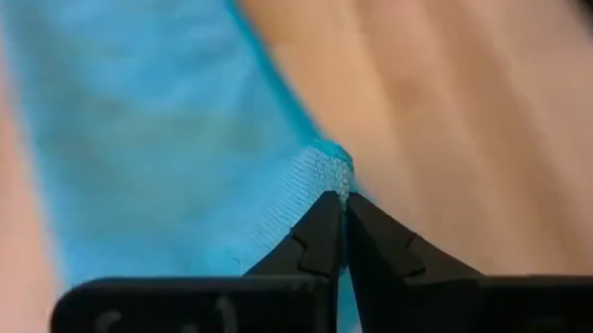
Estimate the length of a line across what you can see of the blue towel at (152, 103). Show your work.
Real size ~ 15.1 cm
Opposite edges: (27, 135), (276, 73)
Size in the image = sqrt((276 - 27)**2 + (135 - 73)**2) = 257 px
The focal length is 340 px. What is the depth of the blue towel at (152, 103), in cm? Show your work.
Distance = focal length * real size / size in the image = 340 * 15.1 / 257 = 20.0 cm
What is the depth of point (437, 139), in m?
0.190
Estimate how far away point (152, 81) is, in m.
0.206
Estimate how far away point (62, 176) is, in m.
0.190
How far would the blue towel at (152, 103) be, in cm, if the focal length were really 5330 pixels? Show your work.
Distance = focal length * real size / size in the image = 5330 * 15.1 / 257 = 313.2 cm
